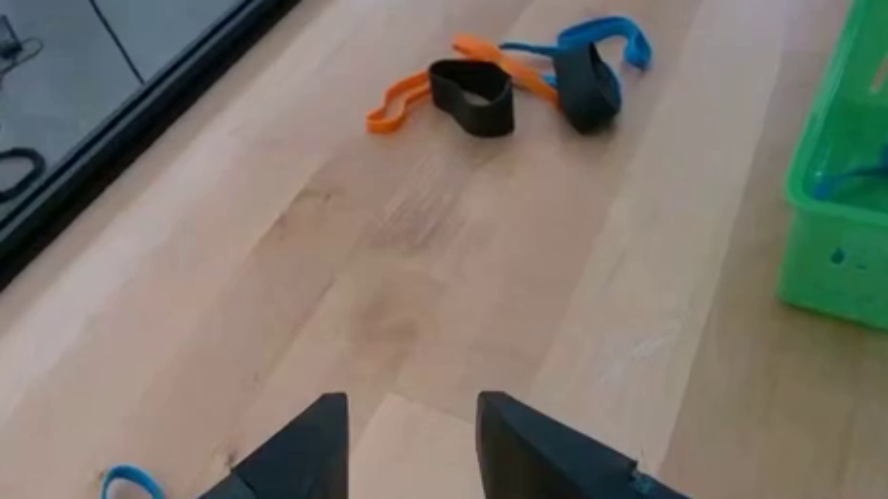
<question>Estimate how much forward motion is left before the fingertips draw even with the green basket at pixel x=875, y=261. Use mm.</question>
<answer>82 millimeters</answer>
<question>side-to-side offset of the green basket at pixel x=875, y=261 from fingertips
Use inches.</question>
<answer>right 5.6 inches</answer>
